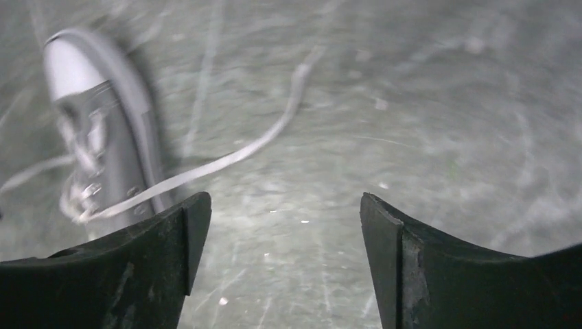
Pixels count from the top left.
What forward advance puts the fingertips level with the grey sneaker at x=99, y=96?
Roughly 11.8 cm ahead of the tips.
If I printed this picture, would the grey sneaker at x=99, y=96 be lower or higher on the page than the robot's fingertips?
The grey sneaker at x=99, y=96 is higher in the picture.
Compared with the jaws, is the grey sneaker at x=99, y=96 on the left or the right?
I'm going with left.
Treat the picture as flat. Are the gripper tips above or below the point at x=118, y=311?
In the picture, the gripper tips are above the point at x=118, y=311.
